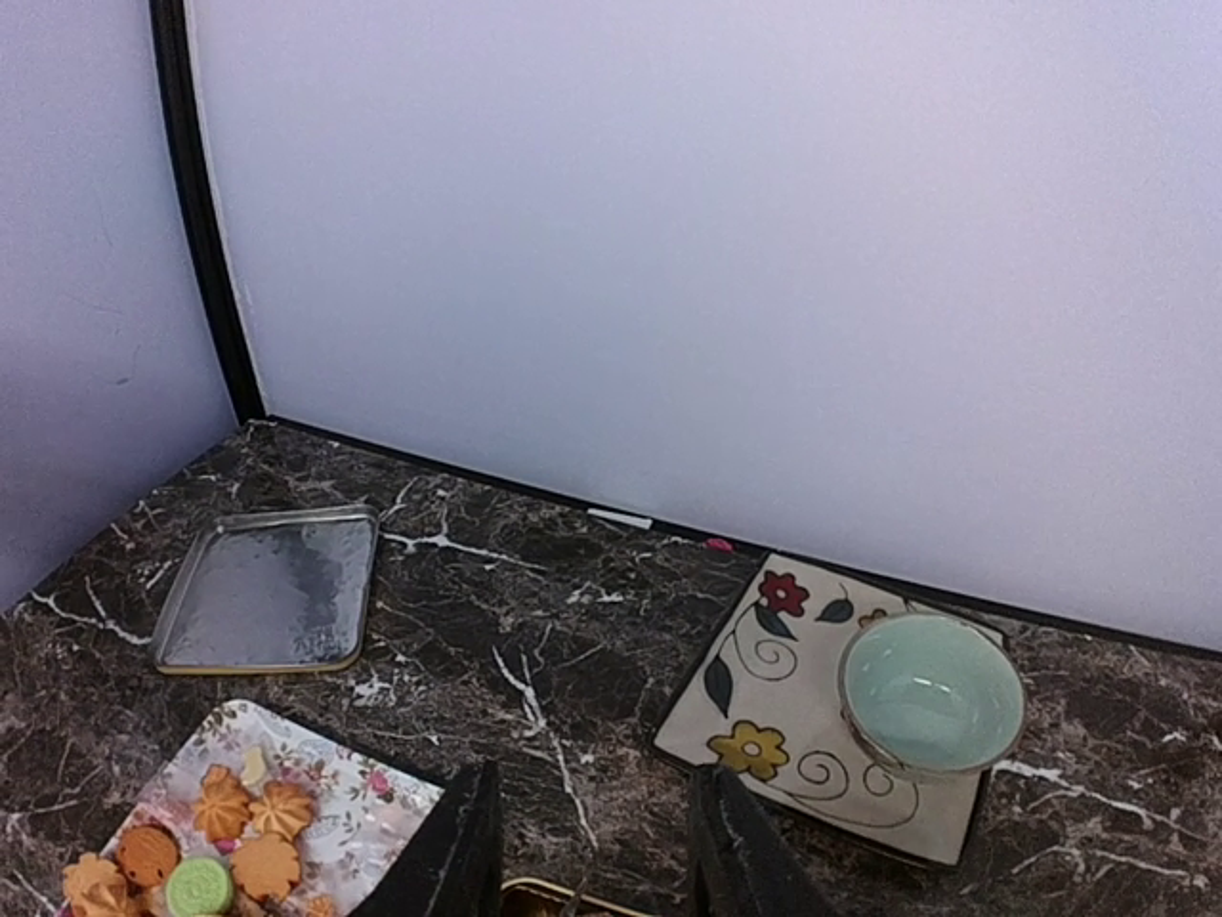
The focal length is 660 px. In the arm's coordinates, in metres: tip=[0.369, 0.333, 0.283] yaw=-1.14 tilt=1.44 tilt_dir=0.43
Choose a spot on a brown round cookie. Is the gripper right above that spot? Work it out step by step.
Brown round cookie: at (146, 854)
Going straight down, the gripper lands: below the picture
Gap right in the picture ≈ -0.272 m
Gap up in the picture ≈ 0.055 m
Picture right, in the arm's axes = (cos(yaw), sin(yaw)) = (cos(-1.14), sin(-1.14)) = (0.418, -0.909)
Picture up, in the arm's axes = (-sin(yaw), cos(yaw)) = (0.909, 0.418)
Move = gap right × picture right + gap up × picture up = -0.272 × (0.418, -0.909) + 0.055 × (0.909, 0.418) = (-0.064, 0.270) m
New position = tip + move = (0.369, 0.333) + (-0.064, 0.270) = (0.305, 0.603) m
Length of the move = √((-0.064)² + 0.270²) = 0.277 m
Lined up (within 0.02 m)? 0.277 ≥ 0.02, so no
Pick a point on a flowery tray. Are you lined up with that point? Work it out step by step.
Flowery tray: at (371, 807)
Going straight down, the gripper lands: below the picture
Gap right in the picture ≈ -0.136 m
Gap up in the picture ≈ 0.122 m
Picture right, in the arm's axes = (cos(yaw), sin(yaw)) = (cos(-1.14), sin(-1.14)) = (0.418, -0.909)
Picture up, in the arm's axes = (-sin(yaw), cos(yaw)) = (0.909, 0.418)
Move = gap right × picture right + gap up × picture up = -0.136 × (0.418, -0.909) + 0.122 × (0.909, 0.418) = (0.054, 0.175) m
New position = tip + move = (0.369, 0.333) + (0.054, 0.175) = (0.423, 0.508) m
Length of the move = √(0.054² + 0.175²) = 0.183 m
Lined up (within 0.02 m)? 0.183 ≥ 0.02, so no
